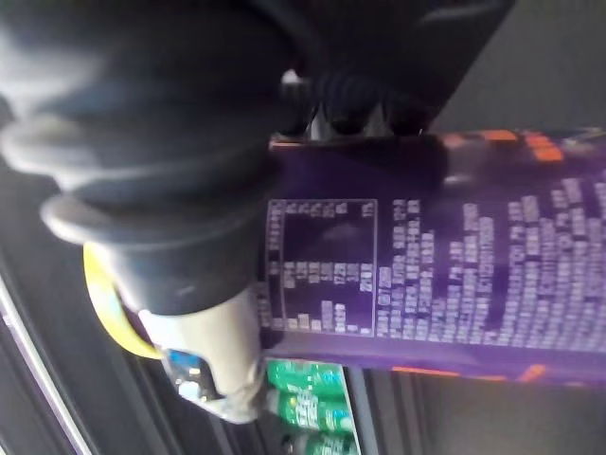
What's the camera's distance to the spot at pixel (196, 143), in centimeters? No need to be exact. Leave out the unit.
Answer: 4
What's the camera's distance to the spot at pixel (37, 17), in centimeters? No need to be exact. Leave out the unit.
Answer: 3
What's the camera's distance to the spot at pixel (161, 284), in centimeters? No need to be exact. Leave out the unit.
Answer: 6
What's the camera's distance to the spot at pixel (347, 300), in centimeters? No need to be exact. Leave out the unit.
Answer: 8
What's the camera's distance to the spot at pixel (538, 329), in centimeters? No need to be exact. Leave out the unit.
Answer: 7
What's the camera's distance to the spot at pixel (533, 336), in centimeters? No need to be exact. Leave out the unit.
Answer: 7
